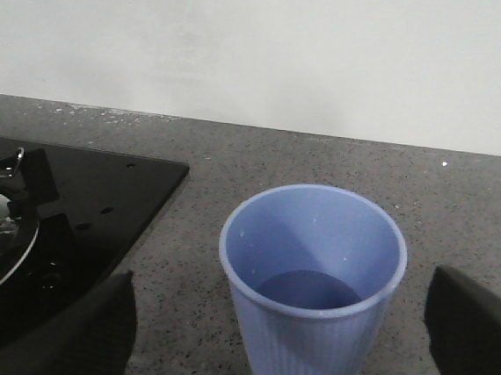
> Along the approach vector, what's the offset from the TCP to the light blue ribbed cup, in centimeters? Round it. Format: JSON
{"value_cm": 11}
